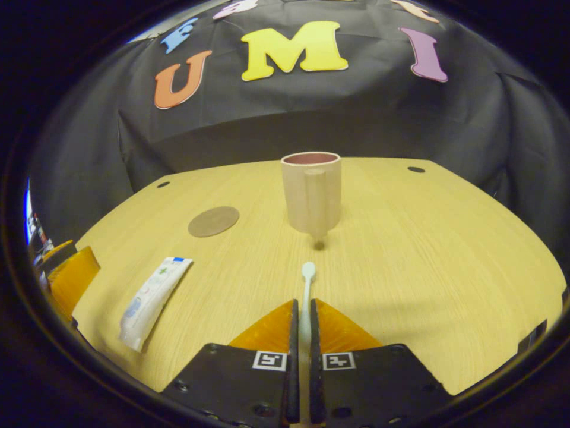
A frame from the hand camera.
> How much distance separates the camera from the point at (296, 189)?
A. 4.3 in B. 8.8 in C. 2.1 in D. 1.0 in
B
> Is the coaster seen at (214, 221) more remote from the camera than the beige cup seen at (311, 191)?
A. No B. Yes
B
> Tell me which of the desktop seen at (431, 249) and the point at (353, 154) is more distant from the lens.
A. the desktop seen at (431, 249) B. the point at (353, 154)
B
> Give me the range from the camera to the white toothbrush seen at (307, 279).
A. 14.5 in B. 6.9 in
B
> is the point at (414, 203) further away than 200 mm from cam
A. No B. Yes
B
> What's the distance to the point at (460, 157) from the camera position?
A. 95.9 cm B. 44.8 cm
B
